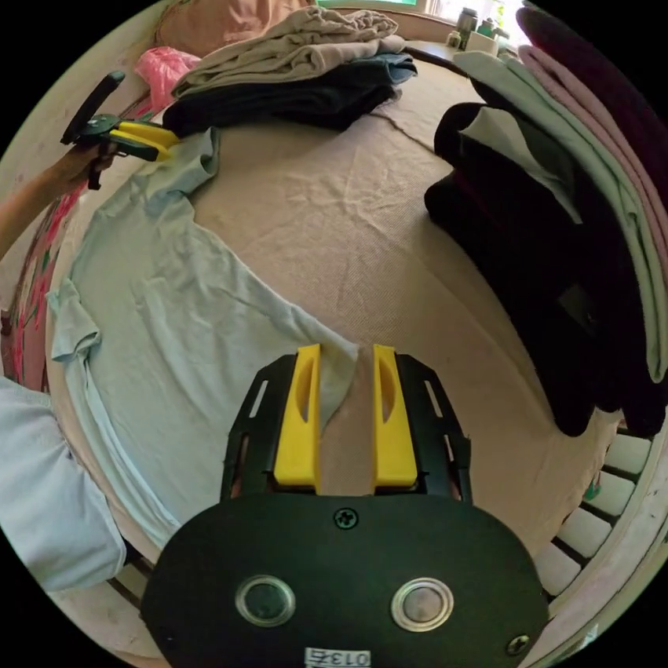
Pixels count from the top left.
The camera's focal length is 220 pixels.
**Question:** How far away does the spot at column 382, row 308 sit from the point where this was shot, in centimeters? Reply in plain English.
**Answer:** The spot at column 382, row 308 has a depth from the camera of 20.4 centimeters.

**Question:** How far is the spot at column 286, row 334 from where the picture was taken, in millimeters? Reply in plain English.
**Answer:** The camera is separated from the spot at column 286, row 334 by 205 millimeters.

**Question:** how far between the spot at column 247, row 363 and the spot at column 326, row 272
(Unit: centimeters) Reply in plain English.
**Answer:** The spot at column 326, row 272 lies at a distance from the spot at column 247, row 363 of about 11.6 centimeters.

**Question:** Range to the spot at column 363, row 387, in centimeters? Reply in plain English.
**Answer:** In this image, the depth of the spot at column 363, row 387 is roughly 19.4 centimeters.

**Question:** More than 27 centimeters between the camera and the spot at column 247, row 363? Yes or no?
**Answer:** No.

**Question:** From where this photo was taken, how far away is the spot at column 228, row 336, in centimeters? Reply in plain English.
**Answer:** The spot at column 228, row 336 lies at roughly 20.7 centimeters from the camera.

